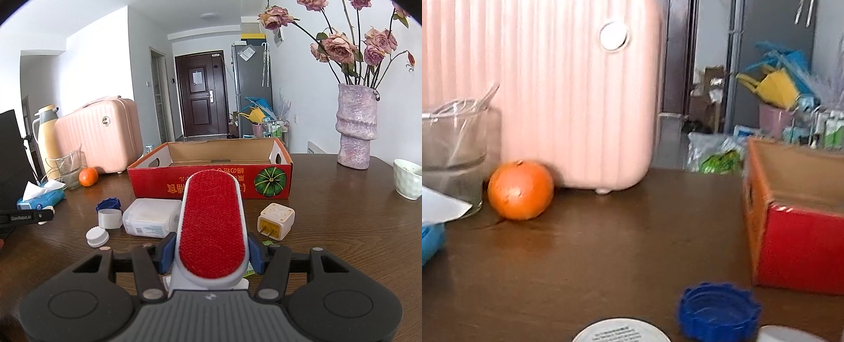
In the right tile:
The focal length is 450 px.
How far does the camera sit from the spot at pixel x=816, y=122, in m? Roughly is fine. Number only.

1.89

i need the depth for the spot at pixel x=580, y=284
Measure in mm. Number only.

324

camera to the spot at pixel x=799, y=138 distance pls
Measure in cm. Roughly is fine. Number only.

213

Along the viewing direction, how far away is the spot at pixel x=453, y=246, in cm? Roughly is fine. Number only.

37

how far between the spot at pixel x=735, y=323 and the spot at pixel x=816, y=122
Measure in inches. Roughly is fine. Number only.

72

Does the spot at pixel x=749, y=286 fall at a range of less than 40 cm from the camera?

yep

